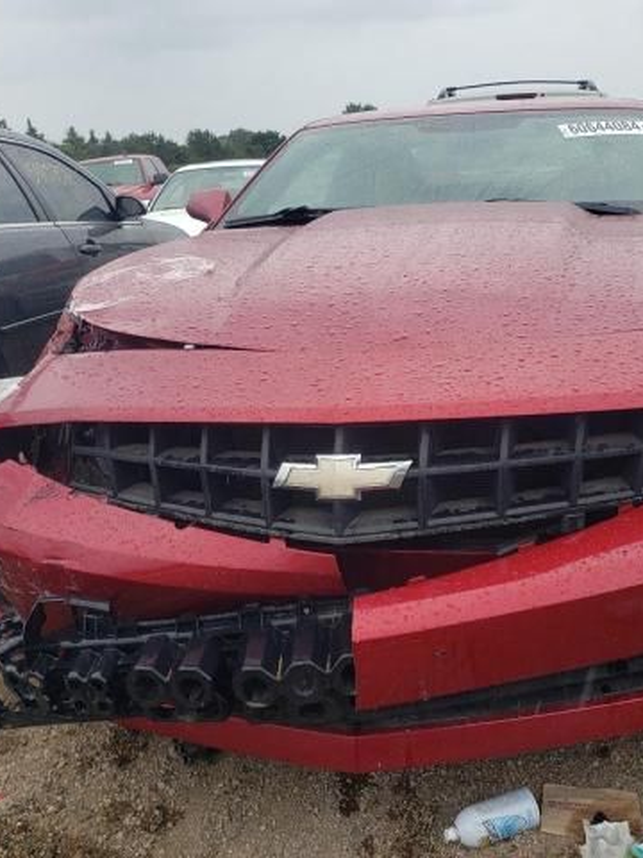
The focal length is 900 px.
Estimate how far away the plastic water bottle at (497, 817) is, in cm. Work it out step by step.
Edge pixels: (443, 839), (539, 805)
Real size ≈ 20.5 cm
Size in the image = √((539 - 443)² + (839 - 805)²) = 102 px
Distance = focal length · real size / size in the image = 900 · 20.5 / 102 = 180.9 cm
